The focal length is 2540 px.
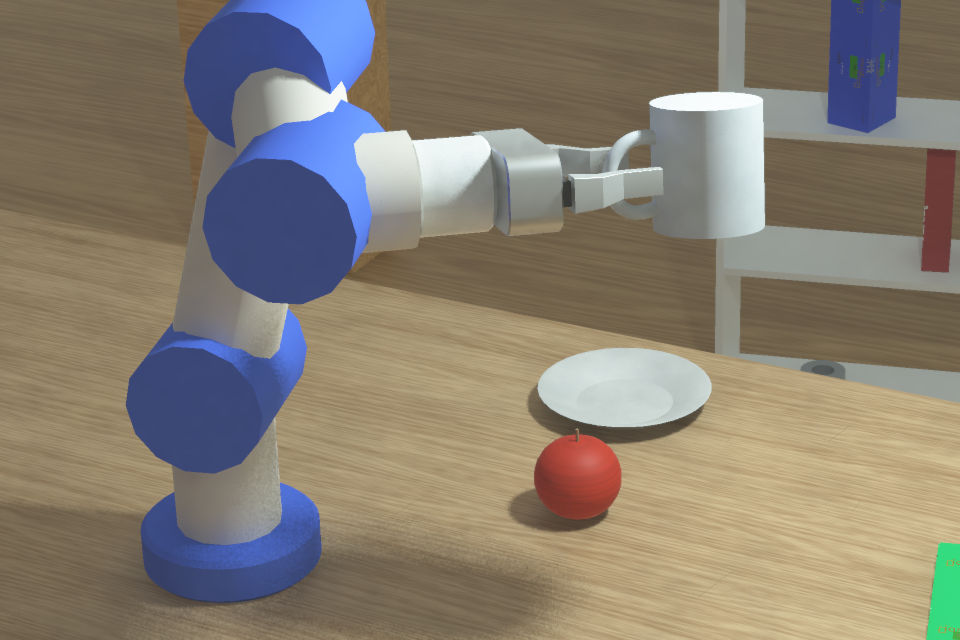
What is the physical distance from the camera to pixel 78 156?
4.443 meters

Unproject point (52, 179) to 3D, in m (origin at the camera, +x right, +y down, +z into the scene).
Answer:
(-0.733, -0.241, 4.351)

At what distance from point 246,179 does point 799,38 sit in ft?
11.205

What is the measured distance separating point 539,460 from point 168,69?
119.14 inches

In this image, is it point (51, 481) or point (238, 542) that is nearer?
point (238, 542)

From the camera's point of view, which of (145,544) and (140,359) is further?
(140,359)

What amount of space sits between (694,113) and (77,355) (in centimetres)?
77.1

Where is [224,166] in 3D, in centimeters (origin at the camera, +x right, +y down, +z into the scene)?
(-17.4, -10.4, 172.6)

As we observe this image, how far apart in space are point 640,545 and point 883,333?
73.93 inches

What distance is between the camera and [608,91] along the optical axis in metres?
4.658

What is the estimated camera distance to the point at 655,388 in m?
2.131

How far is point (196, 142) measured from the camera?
13.118ft

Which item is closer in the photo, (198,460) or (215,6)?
(198,460)

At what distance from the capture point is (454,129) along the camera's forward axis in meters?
4.508

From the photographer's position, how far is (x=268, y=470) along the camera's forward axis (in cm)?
185.4

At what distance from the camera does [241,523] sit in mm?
1853

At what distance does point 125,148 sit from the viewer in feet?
14.669

